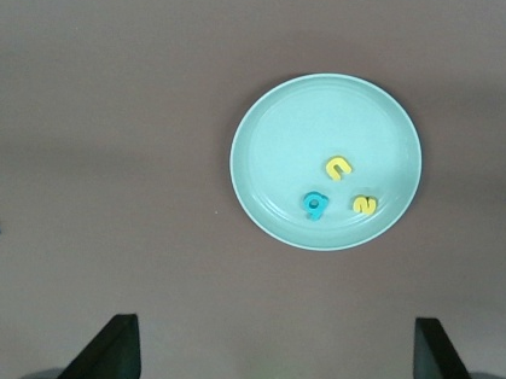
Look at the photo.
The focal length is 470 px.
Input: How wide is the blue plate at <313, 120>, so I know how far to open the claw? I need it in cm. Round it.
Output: 20 cm
